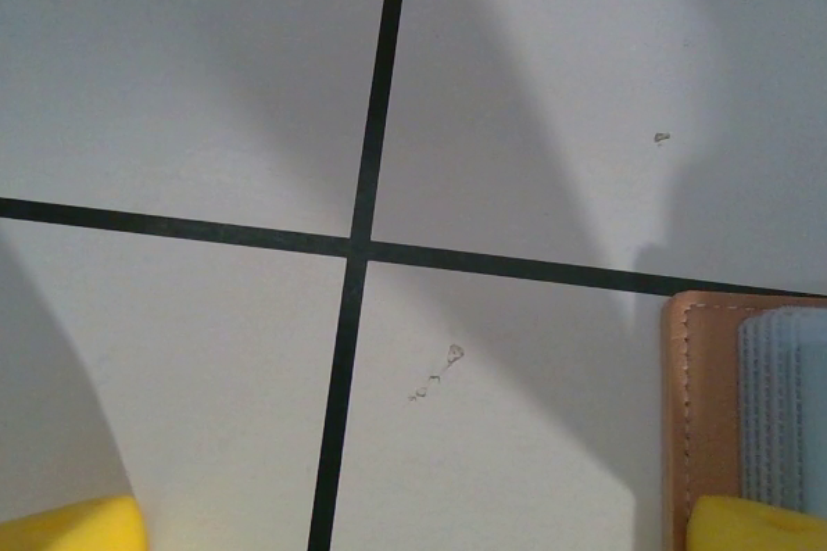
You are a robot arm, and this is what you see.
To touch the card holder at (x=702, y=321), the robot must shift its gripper 0.053 metres right, 0.028 metres up and 0.022 metres forward.
